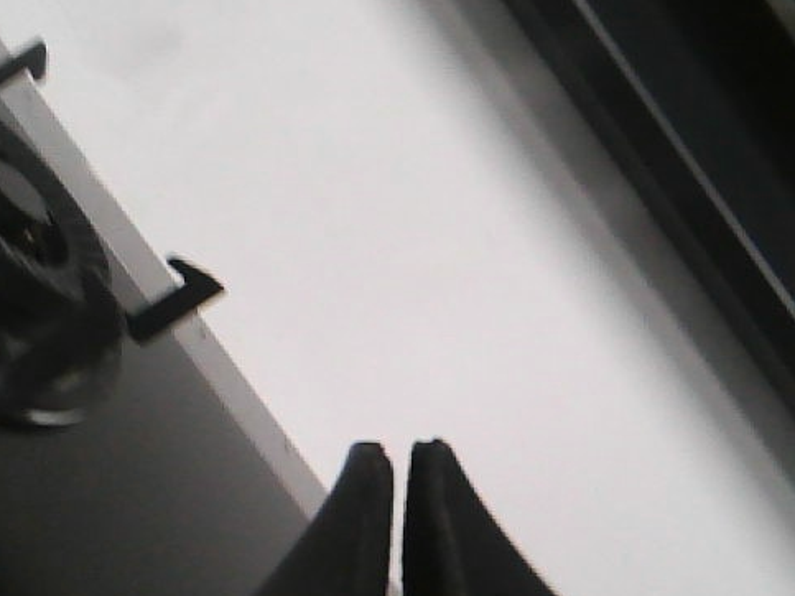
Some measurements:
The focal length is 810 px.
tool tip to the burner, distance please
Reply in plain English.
The gap between the jaw tips and the burner is about 22.5 cm.
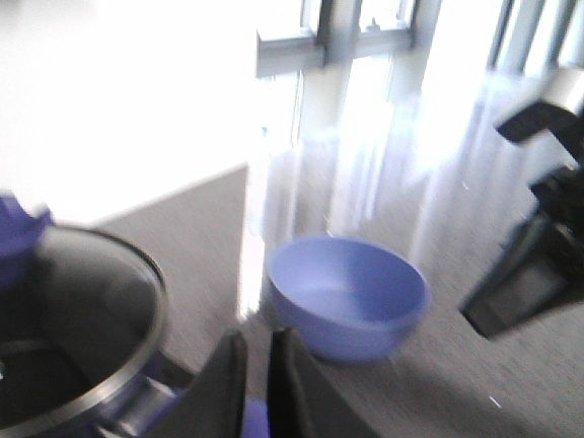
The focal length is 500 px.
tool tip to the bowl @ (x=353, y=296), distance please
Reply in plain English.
The gap between the jaw tips and the bowl @ (x=353, y=296) is about 40.9 cm.
